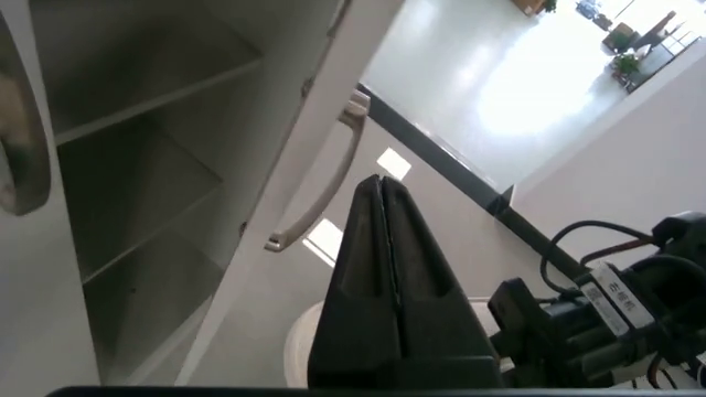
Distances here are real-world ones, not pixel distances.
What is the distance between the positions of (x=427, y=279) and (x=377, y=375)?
0.02m

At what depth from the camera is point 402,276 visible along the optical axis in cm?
7.5

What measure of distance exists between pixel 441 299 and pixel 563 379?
222mm

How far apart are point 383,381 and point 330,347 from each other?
0.034ft

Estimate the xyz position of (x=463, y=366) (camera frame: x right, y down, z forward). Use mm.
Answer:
(18, 25, 57)

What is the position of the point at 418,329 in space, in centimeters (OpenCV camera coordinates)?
(1.2, 2.2, 6.4)

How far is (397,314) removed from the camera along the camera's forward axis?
2.68 inches

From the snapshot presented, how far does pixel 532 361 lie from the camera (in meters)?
0.25

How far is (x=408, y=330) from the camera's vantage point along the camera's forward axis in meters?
0.06

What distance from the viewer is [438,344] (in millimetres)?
62

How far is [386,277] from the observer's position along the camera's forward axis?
75 mm

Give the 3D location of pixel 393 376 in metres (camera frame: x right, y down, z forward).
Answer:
(0.006, 0.026, 0.055)

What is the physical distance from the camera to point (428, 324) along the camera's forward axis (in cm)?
6.5

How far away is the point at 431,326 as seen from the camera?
65 millimetres

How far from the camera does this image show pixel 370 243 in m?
0.08
